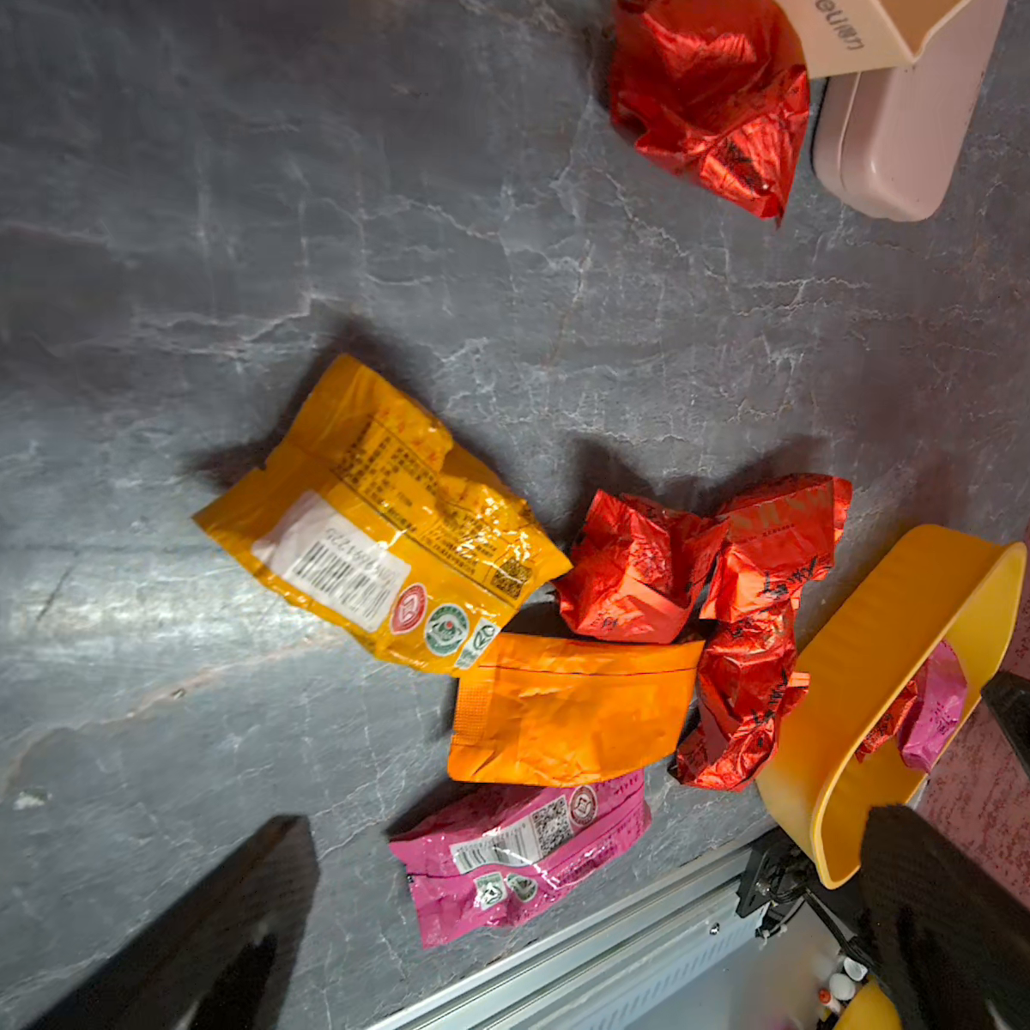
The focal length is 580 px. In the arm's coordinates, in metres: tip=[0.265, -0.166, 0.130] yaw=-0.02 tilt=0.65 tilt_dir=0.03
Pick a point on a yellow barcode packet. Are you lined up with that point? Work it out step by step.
Yellow barcode packet: at (370, 524)
Where the gripper would land if lowered vertically: (396, 591)
Gap right in the image ≈ -0.004 m
Gap up in the image ≈ 0.022 m
Image right, in the arm's axes = (cos(yaw), sin(yaw)) = (cos(-0.02), sin(-0.02)) = (1.000, -0.020)
Image up, in the arm's axes = (-sin(yaw), cos(yaw)) = (0.020, 1.000)
Move = gap right · image right + gap up · image up = -0.004 · (1.000, -0.020) + 0.022 · (0.020, 1.000) = (-0.004, 0.022) m
New position = tip + move = (0.265, -0.166) + (-0.004, 0.022) = (0.261, -0.144) m
Distance to move = √((-0.004)² + 0.022²) = 0.022 m
Lined up (within 0.02 m)? 0.022 ≥ 0.02, so no
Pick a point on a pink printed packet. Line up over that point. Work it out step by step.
Pink printed packet: at (507, 849)
Where the gripper would land if lowered vertically: (396, 591)
Gap right in the image ≈ 0.027 m
Gap up in the image ≈ -0.122 m
Image right, in the arm's axes = (cos(yaw), sin(yaw)) = (cos(-0.02), sin(-0.02)) = (1.000, -0.020)
Image up, in the arm's axes = (-sin(yaw), cos(yaw)) = (0.020, 1.000)
Move = gap right · image right + gap up · image up = 0.027 · (1.000, -0.020) + (-0.122) · (0.020, 1.000) = (0.025, -0.123) m
New position = tip + move = (0.265, -0.166) + (0.025, -0.123) = (0.290, -0.289) m
Distance to move = √(0.025² + (-0.123)²) = 0.126 m
Lined up already (within 0.02 m)? 0.126 ≥ 0.02, so no
